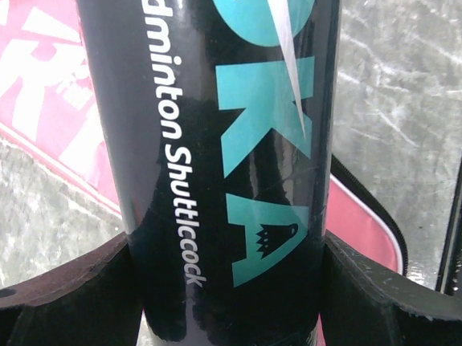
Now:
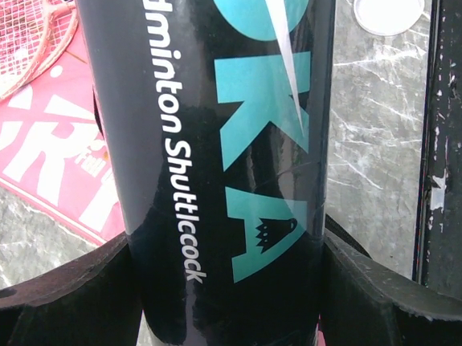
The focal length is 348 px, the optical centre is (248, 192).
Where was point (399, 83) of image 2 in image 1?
[454, 16]
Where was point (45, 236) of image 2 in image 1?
[22, 175]
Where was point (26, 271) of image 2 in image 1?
[1, 213]
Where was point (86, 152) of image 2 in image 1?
[70, 80]
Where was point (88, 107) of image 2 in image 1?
[74, 27]
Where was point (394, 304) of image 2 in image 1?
on the gripper
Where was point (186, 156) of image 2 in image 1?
moved
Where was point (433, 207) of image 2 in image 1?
out of view
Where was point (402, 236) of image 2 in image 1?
[436, 204]
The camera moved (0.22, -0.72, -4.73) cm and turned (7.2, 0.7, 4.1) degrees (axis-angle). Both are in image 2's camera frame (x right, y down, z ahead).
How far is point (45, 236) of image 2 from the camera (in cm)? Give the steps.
Same point in image 1: (22, 175)
Lens distortion: small
Corrected for the turn = (22, 175) rotated by (-7.2, -0.7, -4.1) degrees = (16, 235)
Shift in x = 16 − 45 = -29 px
Pixels from centre = 16 − 248 = -232 px
Depth = (focal length × move right − pixels from centre × move ahead) ÷ shift = (348 × 0.22 − (-232) × (-4.73)) ÷ (-29) = (76.56 − 1097.36) ÷ (-29) = -1020.8 ÷ (-29) = 35.2 cm
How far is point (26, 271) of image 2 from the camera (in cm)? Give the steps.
Same point in image 1: (1, 213)
Lens distortion: small
Corrected for the turn = (1, 213) rotated by (-7.2, -0.7, -4.1) degrees = (-6, 276)
Shift in x = -6 − 26 = -32 px
Pixels from centre = -6 − 248 = -254 px
Depth = (focal length × move right − pixels from centre × move ahead) ÷ shift = (348 × 0.22 − (-254) × (-4.73)) ÷ (-32) = (76.56 − 1201.42) ÷ (-32) = -1124.86 ÷ (-32) = 35.2 cm
